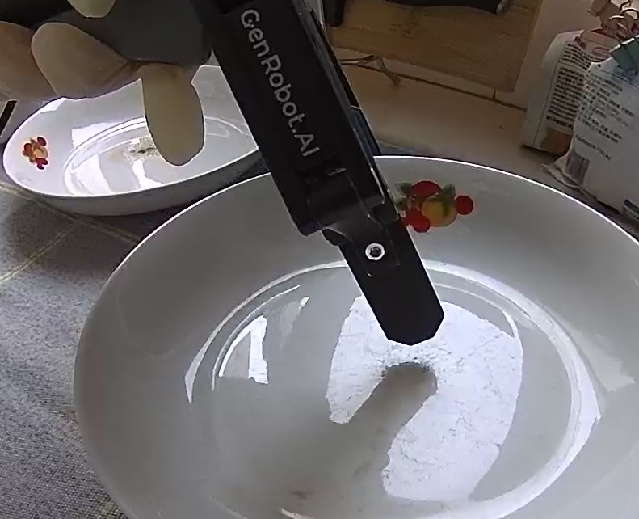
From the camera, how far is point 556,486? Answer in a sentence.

The camera is 4.9 inches from point 556,486.

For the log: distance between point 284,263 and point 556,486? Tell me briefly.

Around 4.2 inches.

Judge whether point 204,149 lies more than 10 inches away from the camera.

Yes

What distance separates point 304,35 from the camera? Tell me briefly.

Around 4.7 inches.

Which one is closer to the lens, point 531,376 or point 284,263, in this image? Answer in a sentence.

Point 531,376 is closer.

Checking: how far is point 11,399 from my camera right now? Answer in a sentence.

That's 8.8 inches.

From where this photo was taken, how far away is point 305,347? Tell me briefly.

About 6.7 inches from the camera.

